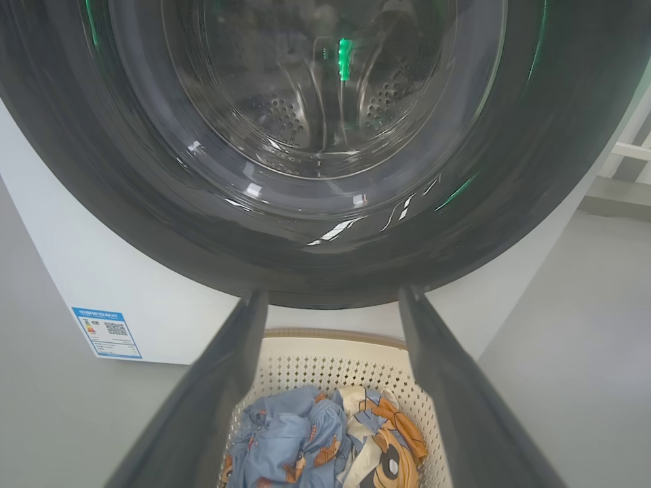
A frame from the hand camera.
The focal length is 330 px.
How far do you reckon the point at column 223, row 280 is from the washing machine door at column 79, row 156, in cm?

16.8 centimetres

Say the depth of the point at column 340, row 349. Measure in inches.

18.1 inches

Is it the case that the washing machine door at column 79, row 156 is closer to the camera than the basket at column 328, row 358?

yes

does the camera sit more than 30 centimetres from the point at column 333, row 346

yes

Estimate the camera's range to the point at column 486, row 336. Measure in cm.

46.4 centimetres

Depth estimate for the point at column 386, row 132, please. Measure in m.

0.338 metres

